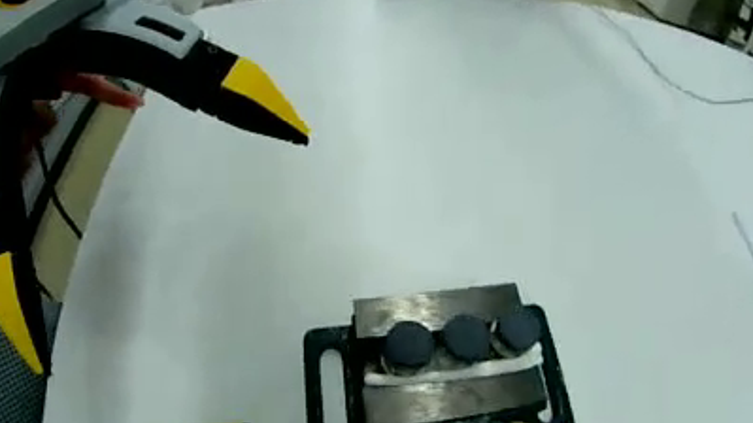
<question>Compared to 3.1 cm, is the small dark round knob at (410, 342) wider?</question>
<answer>No</answer>
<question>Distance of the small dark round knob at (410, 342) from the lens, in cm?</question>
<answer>Close to 14.7 cm.</answer>
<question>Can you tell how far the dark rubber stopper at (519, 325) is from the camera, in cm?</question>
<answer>Close to 14.9 cm.</answer>
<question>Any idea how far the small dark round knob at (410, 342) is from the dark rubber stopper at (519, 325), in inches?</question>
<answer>roughly 1.8 in</answer>
